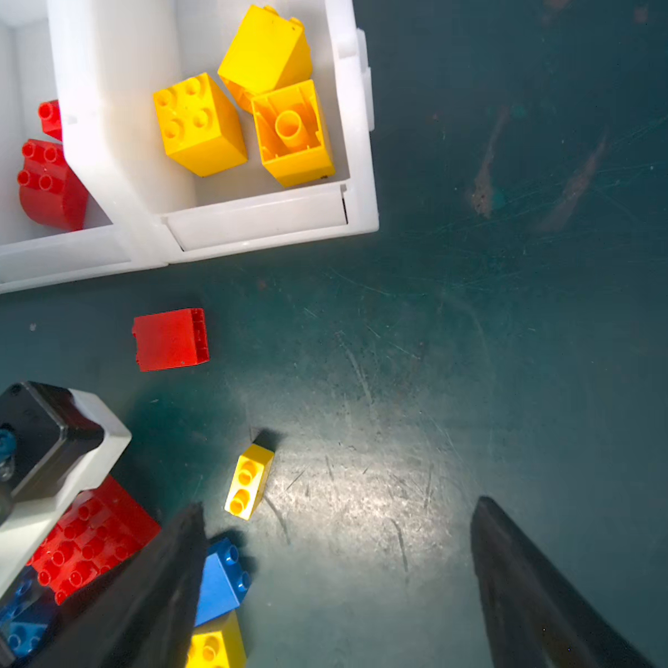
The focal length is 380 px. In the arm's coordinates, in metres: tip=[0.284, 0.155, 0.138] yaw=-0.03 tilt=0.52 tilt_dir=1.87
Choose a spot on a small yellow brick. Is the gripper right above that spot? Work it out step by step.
Small yellow brick: pixel (255, 462)
Where the gripper would land: (363, 409)
Gap right in the picture ≈ -0.060 m
Gap up in the picture ≈ -0.027 m
Picture right, in the arm's axes = (cos(yaw), sin(yaw)) = (cos(-0.03), sin(-0.03)) = (1.000, -0.030)
Picture up, in the arm's axes = (-sin(yaw), cos(yaw)) = (0.030, 1.000)
Move = gap right × picture right + gap up × picture up = -0.060 × (1.000, -0.030) + (-0.027) × (0.030, 1.000) = (-0.061, -0.025) m
New position = tip + move = (0.284, 0.155) + (-0.061, -0.025) = (0.223, 0.130) m
Distance to move = √((-0.061)² + (-0.025)²) = 0.066 m
Lined up (within 0.02 m)? 0.066 ≥ 0.02, so no
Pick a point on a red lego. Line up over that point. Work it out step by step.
Red lego: pixel (169, 335)
Where the gripper would land: (363, 409)
Gap right in the picture ≈ -0.115 m
Gap up in the picture ≈ 0.041 m
Picture right, in the arm's axes = (cos(yaw), sin(yaw)) = (cos(-0.03), sin(-0.03)) = (1.000, -0.030)
Picture up, in the arm's axes = (-sin(yaw), cos(yaw)) = (0.030, 1.000)
Move = gap right × picture right + gap up × picture up = -0.115 × (1.000, -0.030) + 0.041 × (0.030, 1.000) = (-0.114, 0.044) m
New position = tip + move = (0.284, 0.155) + (-0.114, 0.044) = (0.170, 0.199) m
Distance to move = √((-0.114)² + 0.044²) = 0.122 m
Lined up before the move (within 0.02 m)? 0.122 ≥ 0.02, so no
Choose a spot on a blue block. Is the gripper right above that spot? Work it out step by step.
Blue block: pixel (225, 580)
Where the gripper would land: (363, 409)
Gap right in the picture ≈ -0.080 m
Gap up in the picture ≈ -0.094 m
Picture right, in the arm's axes = (cos(yaw), sin(yaw)) = (cos(-0.03), sin(-0.03)) = (1.000, -0.030)
Picture up, in the arm's axes = (-sin(yaw), cos(yaw)) = (0.030, 1.000)
Move = gap right × picture right + gap up × picture up = -0.080 × (1.000, -0.030) + (-0.094) × (0.030, 1.000) = (-0.083, -0.092) m
New position = tip + move = (0.284, 0.155) + (-0.083, -0.092) = (0.201, 0.063) m
Distance to move = √((-0.083)² + (-0.092)²) = 0.124 m
Lined up (within 0.02 m)? 0.124 ≥ 0.02, so no
